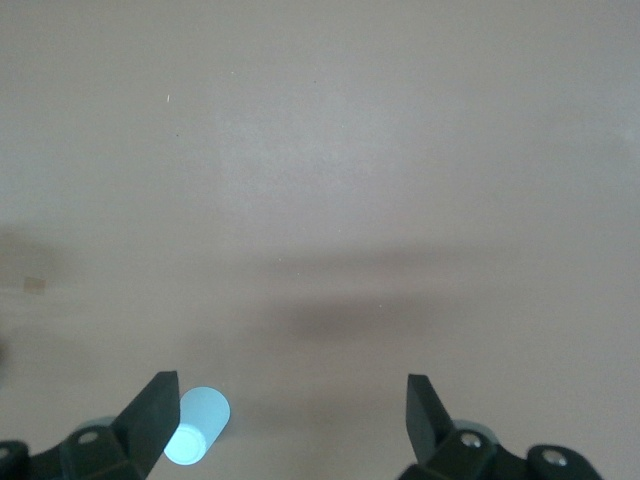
(1) i need the depth for the surface at 489,196
Roughly is fine.
Solution: 524 mm
(2) Report the depth value at the surface at 129,105. Roughly is fine.
Solution: 515 mm
(3) Is distance camera to the surface at 190,142 smaller than 300 mm? (yes/no)
Solution: no
(4) Straight-line distance, the surface at 119,209 to the surface at 489,196? Roughly is fine.
Solution: 508 mm
(5) I'd like the distance from the camera to the surface at 119,209. Roughly is fine.
Solution: 533 mm
(6) What is the depth value of the surface at 179,148? Roughly is fine.
Solution: 521 mm
